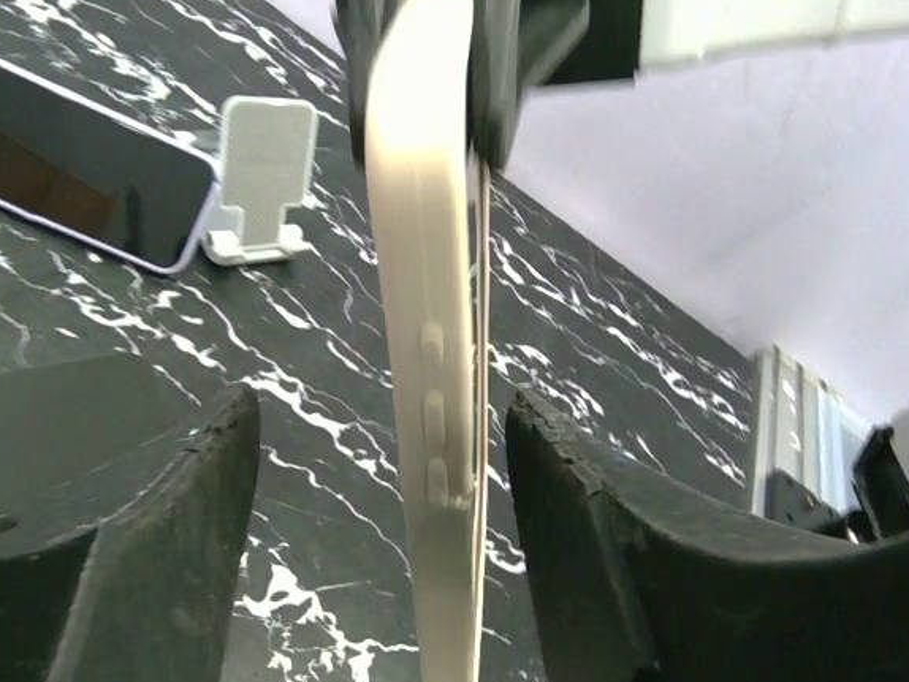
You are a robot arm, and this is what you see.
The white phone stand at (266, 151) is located 30.7cm from the end effector's fingertips.
